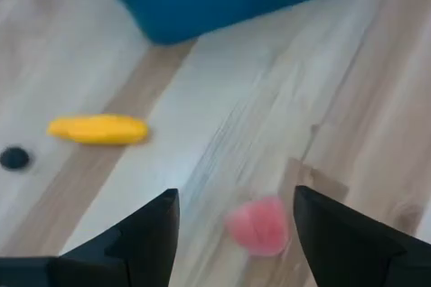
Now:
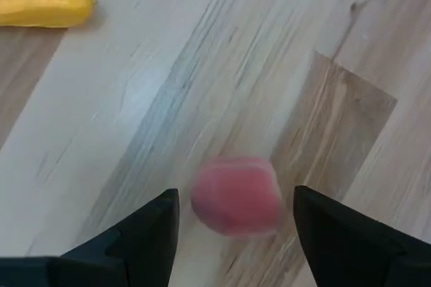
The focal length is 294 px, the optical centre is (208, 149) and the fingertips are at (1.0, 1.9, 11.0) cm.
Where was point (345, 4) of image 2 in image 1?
[306, 126]
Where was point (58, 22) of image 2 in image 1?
[125, 141]
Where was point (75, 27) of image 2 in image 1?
[133, 143]
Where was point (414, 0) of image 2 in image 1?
[353, 122]
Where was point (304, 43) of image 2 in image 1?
[281, 151]
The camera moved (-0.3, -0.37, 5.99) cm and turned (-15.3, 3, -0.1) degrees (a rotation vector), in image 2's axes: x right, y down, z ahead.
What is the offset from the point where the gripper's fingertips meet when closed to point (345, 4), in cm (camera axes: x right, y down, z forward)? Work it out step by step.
Match in image 1: (306, 126)
Lens distortion: small
Corrected for the turn = (306, 126) rotated by (15.3, -3, 0.1) degrees = (294, 45)
Shift in x = 294 - 345 = -51 px
Pixels from centre = 294 - 208 = 86 px
Depth = (focal length * move right - pixels from centre * move ahead) / shift = (294 * (-0.3) - 86 * 5.99) / (-51) = (-88.2 - 515.14) / (-51) = -603.34 / (-51) = 11.8 cm
Right of the camera = (x - centre x) * depth / focal length = (345 - 208) * 11.8 / 294 = 5.5 cm
Down from the camera = (y - centre y) * depth / focal length = (4 - 149) * 11.8 / 294 = -5.8 cm
Offset = (right, down, depth) - fingertips = (5.5, -5.8, 11.8) - (1.0, 1.9, 11.0) = (4.5, -7.7, 0.8) cm
Between the fingers? no
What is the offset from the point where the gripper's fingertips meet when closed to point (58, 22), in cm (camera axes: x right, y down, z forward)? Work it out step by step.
Match in image 1: (125, 141)
Lens distortion: small
Corrected for the turn = (125, 141) rotated by (15.3, -3, 0.1) degrees = (104, 59)
Shift in x = 104 - 58 = 46 px
Pixels from centre = 104 - 208 = -104 px
Depth = (focal length * move right - pixels from centre * move ahead) / shift = (294 * (-0.3) - (-104) * 5.99) / 46 = (-88.2 - (-622.96)) / 46 = 534.76 / 46 = 11.6 cm
Right of the camera = (x - centre x) * depth / focal length = (58 - 208) * 11.6 / 294 = -5.9 cm
Down from the camera = (y - centre y) * depth / focal length = (22 - 149) * 11.6 / 294 = -5.0 cm
Offset = (right, down, depth) - fingertips = (-5.9, -5.0, 11.6) - (1.0, 1.9, 11.0) = (-6.9, -6.9, 0.6) cm
Between the fingers? no
